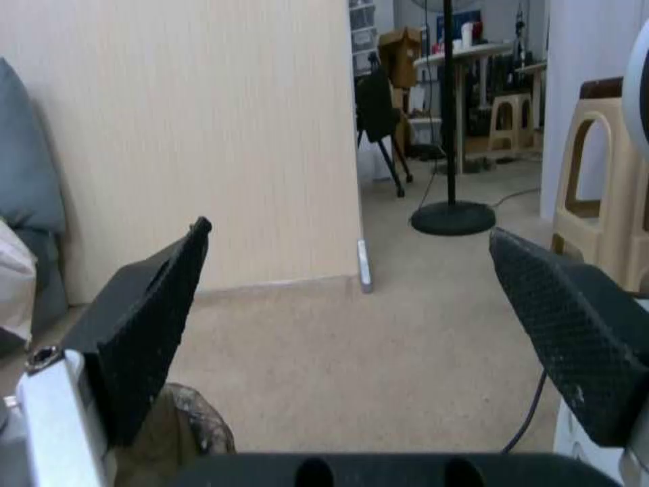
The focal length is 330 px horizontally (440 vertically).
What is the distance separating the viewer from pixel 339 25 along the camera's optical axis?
3.573 feet

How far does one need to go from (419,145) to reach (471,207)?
1821 mm

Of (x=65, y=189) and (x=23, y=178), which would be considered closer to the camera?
(x=23, y=178)

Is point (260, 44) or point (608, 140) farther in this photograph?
point (260, 44)

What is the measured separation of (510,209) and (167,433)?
1.771 metres

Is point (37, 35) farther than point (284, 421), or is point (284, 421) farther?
point (37, 35)

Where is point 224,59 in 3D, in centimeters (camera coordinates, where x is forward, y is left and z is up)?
(111.9, 34.4, 46.9)

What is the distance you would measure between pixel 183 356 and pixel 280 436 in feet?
1.393

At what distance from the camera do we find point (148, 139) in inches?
46.37

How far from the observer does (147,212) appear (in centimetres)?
122.8

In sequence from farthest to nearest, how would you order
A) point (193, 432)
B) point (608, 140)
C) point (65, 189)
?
point (65, 189) → point (608, 140) → point (193, 432)

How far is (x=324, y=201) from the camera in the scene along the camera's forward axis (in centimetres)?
119.7

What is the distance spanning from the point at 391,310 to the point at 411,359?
0.217 metres

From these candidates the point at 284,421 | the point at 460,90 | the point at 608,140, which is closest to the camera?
the point at 284,421

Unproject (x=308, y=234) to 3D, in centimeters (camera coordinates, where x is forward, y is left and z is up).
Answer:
(122.2, 6.3, 2.4)

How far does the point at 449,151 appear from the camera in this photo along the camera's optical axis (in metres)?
1.563

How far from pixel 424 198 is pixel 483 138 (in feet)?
7.290

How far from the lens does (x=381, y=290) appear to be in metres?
1.123

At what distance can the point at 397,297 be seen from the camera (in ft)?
3.527

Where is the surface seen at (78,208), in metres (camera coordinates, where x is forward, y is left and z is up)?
(1.234, 0.933, 0.098)

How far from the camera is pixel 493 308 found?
945 millimetres

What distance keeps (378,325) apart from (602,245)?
2.059 ft

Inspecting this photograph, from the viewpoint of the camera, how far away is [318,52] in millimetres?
1106
